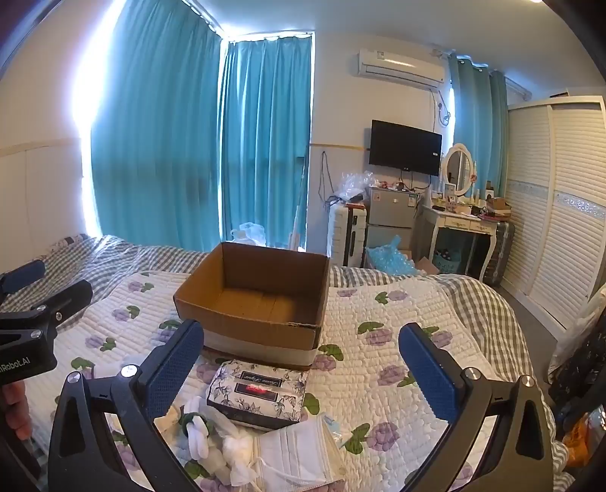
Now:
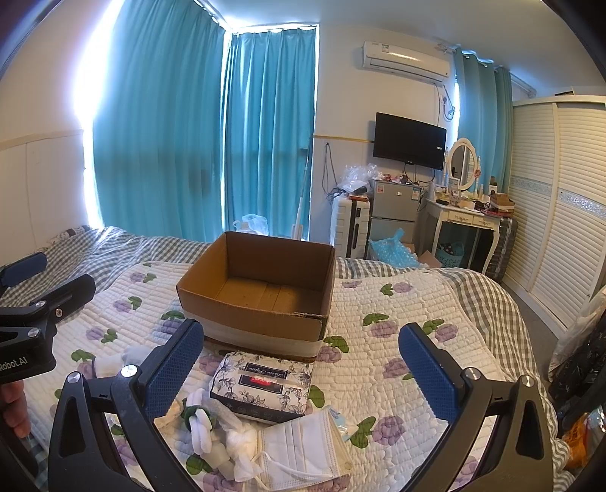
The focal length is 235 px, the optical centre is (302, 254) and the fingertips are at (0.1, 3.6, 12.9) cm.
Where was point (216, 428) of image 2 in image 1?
[213, 435]
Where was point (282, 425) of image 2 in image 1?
[277, 432]
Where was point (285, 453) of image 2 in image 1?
[280, 458]
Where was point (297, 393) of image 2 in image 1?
[291, 401]
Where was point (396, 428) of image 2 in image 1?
[390, 435]
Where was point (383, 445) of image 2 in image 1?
[377, 451]
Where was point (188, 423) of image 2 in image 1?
[185, 429]
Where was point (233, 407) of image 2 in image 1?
[230, 415]
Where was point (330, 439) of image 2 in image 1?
[323, 446]
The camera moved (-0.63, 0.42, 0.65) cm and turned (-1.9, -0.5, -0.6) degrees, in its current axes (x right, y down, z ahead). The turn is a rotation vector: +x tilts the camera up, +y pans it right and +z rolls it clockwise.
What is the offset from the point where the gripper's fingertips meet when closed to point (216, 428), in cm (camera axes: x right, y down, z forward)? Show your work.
Match in image 1: (213, 435)
Lens distortion: too large to triangulate
Estimated depth ≈ 20.7 cm
Right of the camera ≈ -10.2 cm
Down from the camera ≈ 20.8 cm
Offset = (right, down, depth) - fingertips = (-10.2, 20.8, 20.7) - (0.1, 3.6, 12.9) = (-10.3, 17.2, 7.8) cm
Between the fingers? no
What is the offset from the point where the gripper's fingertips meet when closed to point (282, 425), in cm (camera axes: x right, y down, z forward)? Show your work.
Match in image 1: (277, 432)
Lens distortion: too large to triangulate
Estimated depth ≈ 20.8 cm
Right of the camera ≈ -2.2 cm
Down from the camera ≈ 19.0 cm
Offset = (right, down, depth) - fingertips = (-2.2, 19.0, 20.8) - (0.1, 3.6, 12.9) = (-2.3, 15.4, 7.9) cm
Between the fingers? no
